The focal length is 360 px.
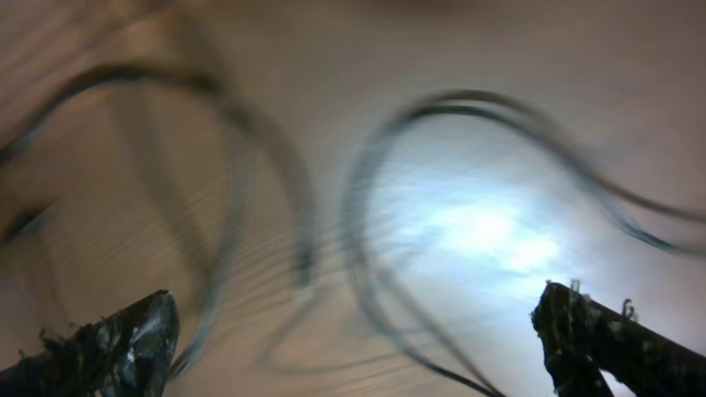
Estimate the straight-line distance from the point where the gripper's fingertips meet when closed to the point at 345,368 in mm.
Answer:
205

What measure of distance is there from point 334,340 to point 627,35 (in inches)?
9.87

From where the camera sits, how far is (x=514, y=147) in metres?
0.192

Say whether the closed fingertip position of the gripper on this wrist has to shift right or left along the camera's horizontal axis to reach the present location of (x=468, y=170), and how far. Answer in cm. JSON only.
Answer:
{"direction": "right", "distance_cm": 6.7}

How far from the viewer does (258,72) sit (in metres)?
0.196

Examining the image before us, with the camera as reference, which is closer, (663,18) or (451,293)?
(663,18)

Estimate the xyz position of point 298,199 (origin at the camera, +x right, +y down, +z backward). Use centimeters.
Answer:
(-3.2, 0.1, -22.3)

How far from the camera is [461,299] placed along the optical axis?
236 millimetres

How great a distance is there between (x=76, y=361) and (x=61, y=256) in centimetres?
27.1

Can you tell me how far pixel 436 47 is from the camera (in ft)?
0.588

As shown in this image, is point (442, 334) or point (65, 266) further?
point (65, 266)

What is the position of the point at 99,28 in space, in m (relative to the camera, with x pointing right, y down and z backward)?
(-0.140, -0.095, -0.199)

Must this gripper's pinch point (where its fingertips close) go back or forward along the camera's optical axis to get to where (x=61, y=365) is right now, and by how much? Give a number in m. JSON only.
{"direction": "back", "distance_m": 0.034}

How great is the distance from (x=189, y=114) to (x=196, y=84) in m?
0.019

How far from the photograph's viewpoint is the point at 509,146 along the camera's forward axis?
0.193 m

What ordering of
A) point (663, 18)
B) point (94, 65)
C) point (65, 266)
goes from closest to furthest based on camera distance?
1. point (663, 18)
2. point (94, 65)
3. point (65, 266)

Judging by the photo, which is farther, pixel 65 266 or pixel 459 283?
pixel 65 266

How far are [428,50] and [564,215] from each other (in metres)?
0.121

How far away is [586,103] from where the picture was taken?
179mm

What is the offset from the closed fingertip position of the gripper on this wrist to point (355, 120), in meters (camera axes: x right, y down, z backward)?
(0.004, -0.077, -0.105)

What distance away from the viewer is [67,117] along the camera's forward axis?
22.4cm

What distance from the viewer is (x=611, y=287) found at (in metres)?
0.217

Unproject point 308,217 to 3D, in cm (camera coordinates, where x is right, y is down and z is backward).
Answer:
(-2.6, 1.3, -22.8)

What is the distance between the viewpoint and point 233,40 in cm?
19.2

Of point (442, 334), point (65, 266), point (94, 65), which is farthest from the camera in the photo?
point (65, 266)

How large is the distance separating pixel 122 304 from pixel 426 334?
237mm
